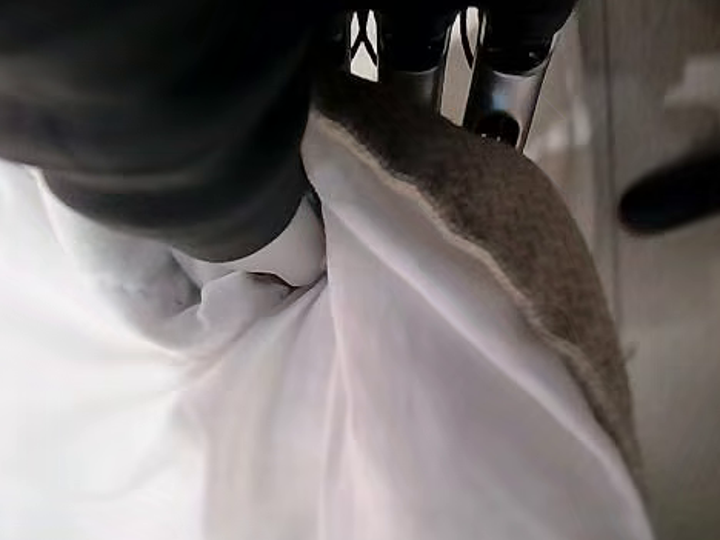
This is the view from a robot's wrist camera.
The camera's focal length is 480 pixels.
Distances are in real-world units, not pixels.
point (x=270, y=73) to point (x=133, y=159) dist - 0.025 m
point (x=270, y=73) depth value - 0.074 m
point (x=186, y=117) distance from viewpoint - 0.069 m
